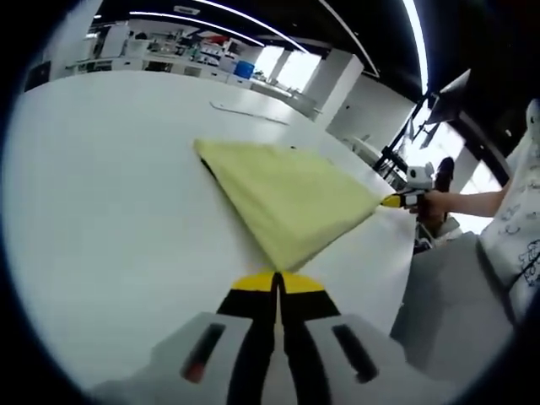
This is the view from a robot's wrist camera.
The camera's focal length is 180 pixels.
Input: At what distance from the camera does point (399, 142) appear? Use centimeters. Just the number.
Output: 88
Input: Point (187, 224) — depth? Use centimeters. Just the number.
Output: 14
Input: What is the distance between point (202, 265) and point (339, 277), measured point to point? Use centimeters. Just the number.
Output: 14
Input: Checking: how far is point (269, 137) from my camera right now? Use centimeters. Just the number.
Output: 41
Input: how much behind point (240, 176) is point (343, 88)
Use centimeters. Just the number.
Output: 353
Input: Is point (339, 277) in excess of 30 cm from the lens? Write 1 for yes and 0 for no.
Output: 0
